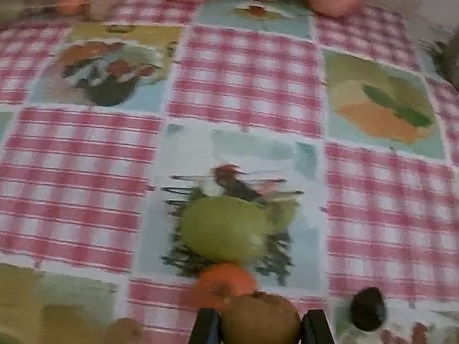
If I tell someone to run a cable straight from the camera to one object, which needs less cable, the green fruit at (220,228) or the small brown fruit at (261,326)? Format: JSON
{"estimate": "the small brown fruit"}
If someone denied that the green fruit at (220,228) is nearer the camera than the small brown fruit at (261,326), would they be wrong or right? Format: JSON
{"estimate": "right"}
